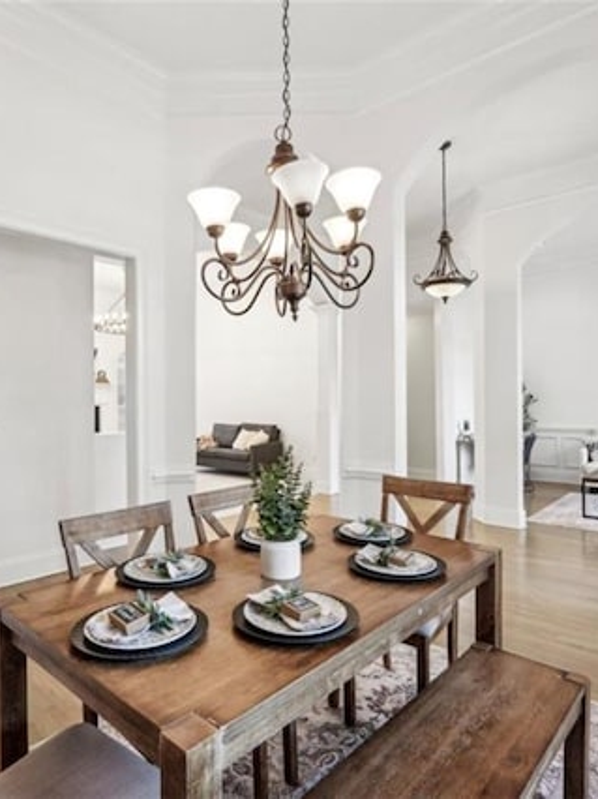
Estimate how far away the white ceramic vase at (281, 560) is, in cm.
169.7
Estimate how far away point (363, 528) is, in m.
2.176
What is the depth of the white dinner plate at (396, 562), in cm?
172.4
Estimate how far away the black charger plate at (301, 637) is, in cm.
130.0
